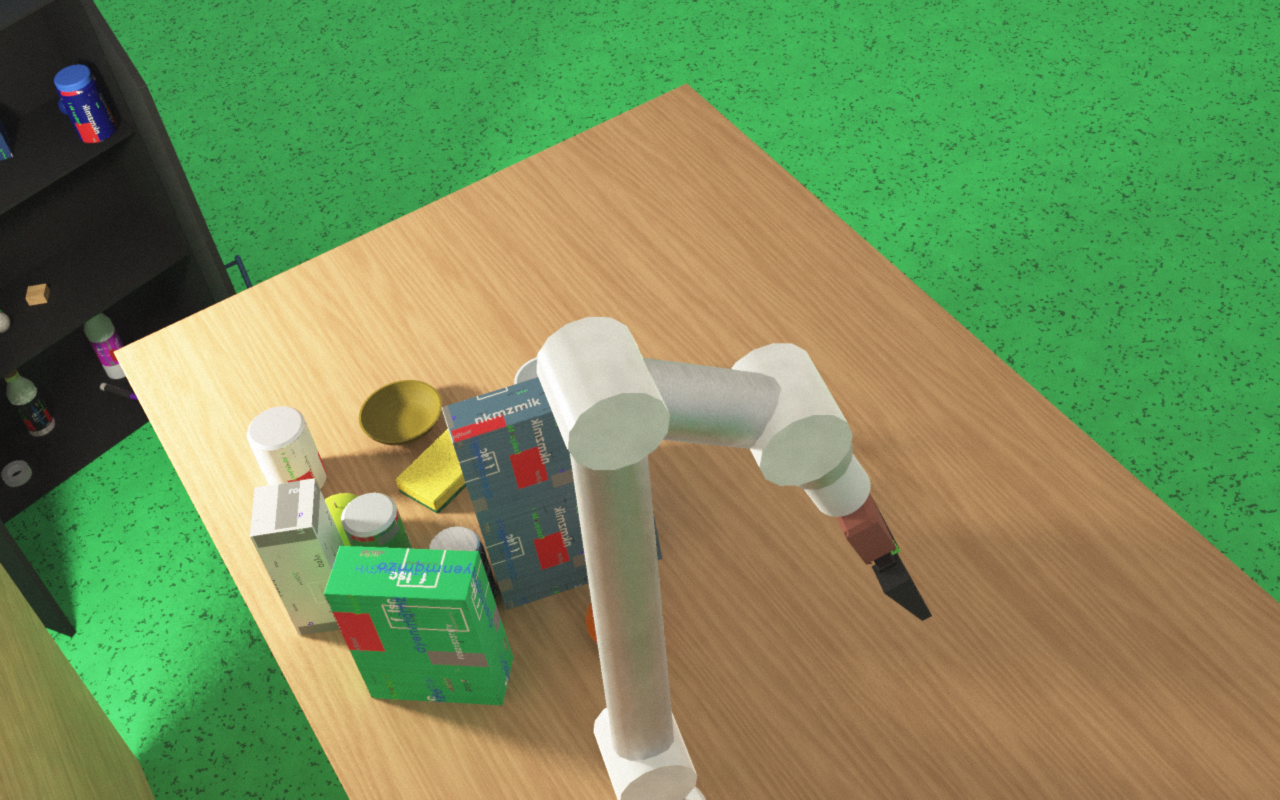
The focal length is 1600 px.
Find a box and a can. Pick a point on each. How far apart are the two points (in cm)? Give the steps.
Box: pixel (297, 549), depth ≈ 178.9 cm
Can: pixel (285, 447), depth ≈ 197.6 cm
Gap across the image ≈ 12.2 cm
Depth gap = 197.6 - 178.9 = 18.7 cm
Distance = sqrt(gap across the image^2 + depth gap^2) = sqrt(12.2^2 + 18.7^2) = 22.3 cm
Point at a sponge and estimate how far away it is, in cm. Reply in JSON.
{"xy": [433, 476], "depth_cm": 201.9}
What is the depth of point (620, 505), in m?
1.238
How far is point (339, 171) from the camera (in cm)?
396.7
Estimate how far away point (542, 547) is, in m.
1.834
